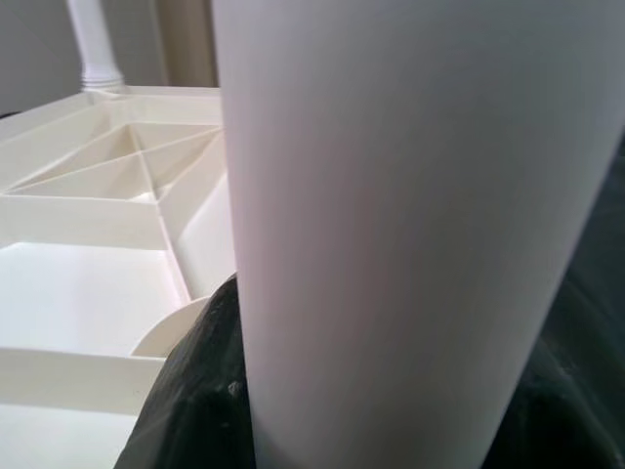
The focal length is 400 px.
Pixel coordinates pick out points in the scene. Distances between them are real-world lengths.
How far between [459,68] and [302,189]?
2.1 cm

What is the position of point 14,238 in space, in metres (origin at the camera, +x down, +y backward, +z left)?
(0.008, -0.236, 0.179)

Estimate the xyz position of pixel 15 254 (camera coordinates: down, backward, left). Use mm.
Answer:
(17, -225, 170)

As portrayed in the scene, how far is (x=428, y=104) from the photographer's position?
41mm

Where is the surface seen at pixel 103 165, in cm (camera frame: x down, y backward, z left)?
(-4.4, -28.8, 15.3)

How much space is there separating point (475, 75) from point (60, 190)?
0.297 m

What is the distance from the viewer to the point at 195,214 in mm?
241

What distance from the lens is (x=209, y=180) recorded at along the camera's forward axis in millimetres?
282

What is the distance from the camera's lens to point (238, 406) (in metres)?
0.058

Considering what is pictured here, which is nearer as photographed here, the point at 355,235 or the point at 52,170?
the point at 355,235

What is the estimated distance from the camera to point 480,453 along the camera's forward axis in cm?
6.1

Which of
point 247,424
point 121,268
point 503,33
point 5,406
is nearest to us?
point 503,33

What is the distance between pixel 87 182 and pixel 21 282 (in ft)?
0.316

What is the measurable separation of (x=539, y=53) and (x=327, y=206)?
0.088ft

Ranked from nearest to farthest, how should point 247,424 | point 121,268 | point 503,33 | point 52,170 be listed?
1. point 503,33
2. point 247,424
3. point 121,268
4. point 52,170

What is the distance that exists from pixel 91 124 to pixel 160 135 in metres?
0.101

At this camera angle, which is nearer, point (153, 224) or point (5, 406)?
point (5, 406)

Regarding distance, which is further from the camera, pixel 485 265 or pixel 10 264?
pixel 10 264

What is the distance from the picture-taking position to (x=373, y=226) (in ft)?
0.155

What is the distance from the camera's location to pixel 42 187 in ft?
0.870

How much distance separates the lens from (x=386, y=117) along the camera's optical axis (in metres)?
0.042

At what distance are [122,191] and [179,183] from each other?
2.11 inches

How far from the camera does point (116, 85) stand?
49.5 cm
